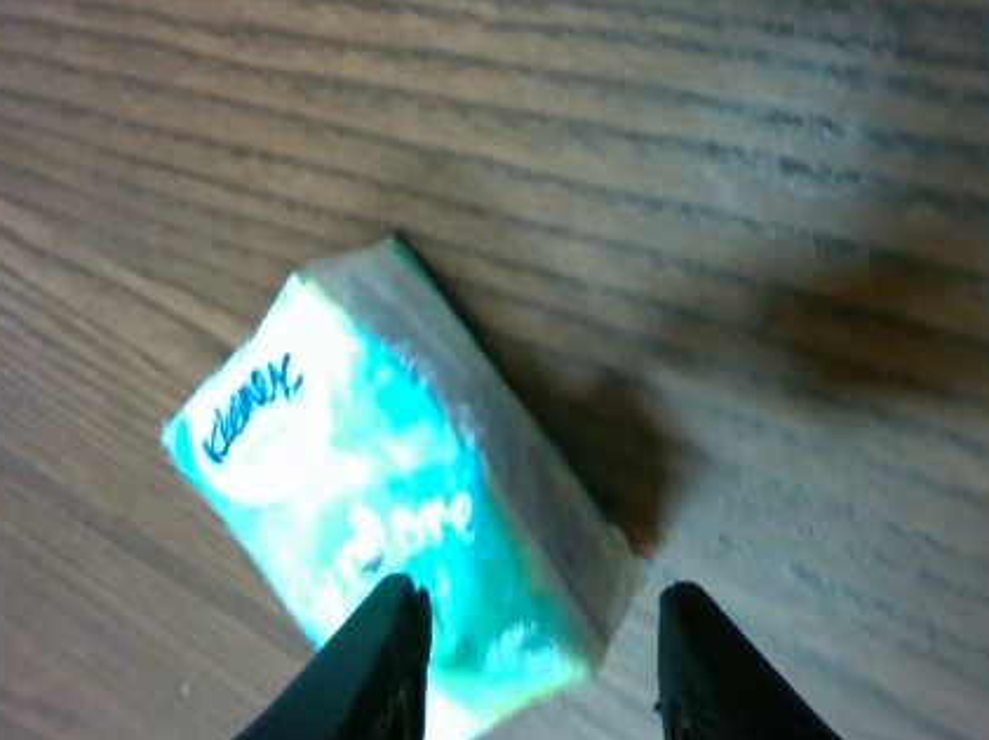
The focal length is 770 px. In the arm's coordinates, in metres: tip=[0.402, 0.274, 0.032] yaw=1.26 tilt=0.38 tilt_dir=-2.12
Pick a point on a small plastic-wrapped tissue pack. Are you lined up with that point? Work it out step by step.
Small plastic-wrapped tissue pack: pixel (358, 445)
Going straight down, the gripper lands at: (645, 476)
Error right in the image ≈ -0.035 m
Error up in the image ≈ 0.014 m
Image right, in the arm's axes = (cos(yaw), sin(yaw)) = (cos(1.26), sin(1.26)) = (0.306, 0.952)
Image up, in the arm's axes = (-sin(yaw), cos(yaw)) = (-0.952, 0.306)
Move = error right × image right + error up × image up = -0.035 × (0.306, 0.952) + 0.014 × (-0.952, 0.306) = (-0.024, -0.029) m
Goal = tip + move = (0.402, 0.274) + (-0.024, -0.029) = (0.378, 0.245) m
Distance to move = √((-0.024)² + (-0.029)²) = 0.038 m
Lined up (within 0.02 m)? 0.038 ≥ 0.02, so no
